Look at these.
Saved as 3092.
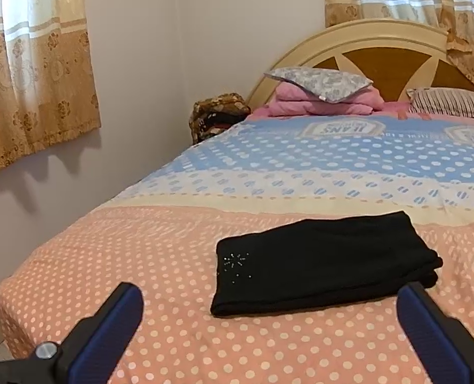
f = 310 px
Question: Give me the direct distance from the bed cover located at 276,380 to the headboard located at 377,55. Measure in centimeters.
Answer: 184 cm

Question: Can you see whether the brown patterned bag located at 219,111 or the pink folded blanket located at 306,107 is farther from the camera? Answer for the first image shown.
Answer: the brown patterned bag

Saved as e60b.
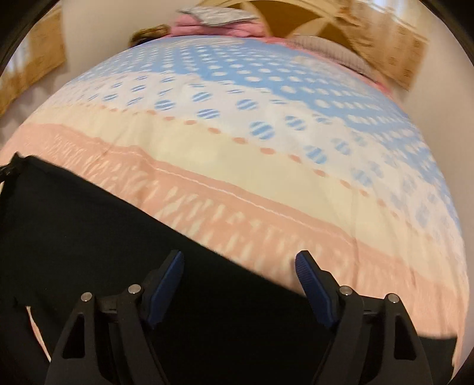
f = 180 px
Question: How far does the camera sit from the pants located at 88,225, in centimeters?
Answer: 11 cm

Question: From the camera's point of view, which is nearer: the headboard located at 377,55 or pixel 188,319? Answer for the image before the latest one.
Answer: pixel 188,319

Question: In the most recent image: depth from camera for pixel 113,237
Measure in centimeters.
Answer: 11 cm

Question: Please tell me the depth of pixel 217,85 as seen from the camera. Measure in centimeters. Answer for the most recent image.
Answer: 27 cm

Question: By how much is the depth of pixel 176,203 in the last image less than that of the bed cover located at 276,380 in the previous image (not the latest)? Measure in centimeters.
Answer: 12 cm

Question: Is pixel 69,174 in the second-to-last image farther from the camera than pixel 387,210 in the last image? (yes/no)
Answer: yes

